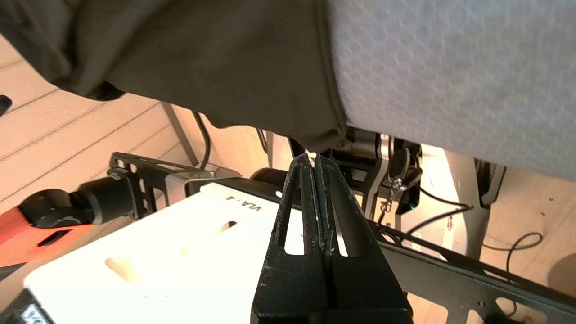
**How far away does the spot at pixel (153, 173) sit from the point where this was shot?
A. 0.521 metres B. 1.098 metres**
A.

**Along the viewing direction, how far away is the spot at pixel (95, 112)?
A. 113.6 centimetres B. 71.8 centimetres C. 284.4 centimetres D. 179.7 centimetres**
A.

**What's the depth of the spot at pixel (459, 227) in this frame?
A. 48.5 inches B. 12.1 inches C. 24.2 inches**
C.

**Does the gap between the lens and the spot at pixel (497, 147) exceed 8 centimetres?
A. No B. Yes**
B.

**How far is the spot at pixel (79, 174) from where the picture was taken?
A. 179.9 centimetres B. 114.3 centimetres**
B.

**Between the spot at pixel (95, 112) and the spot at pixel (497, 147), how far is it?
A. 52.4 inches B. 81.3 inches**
A.

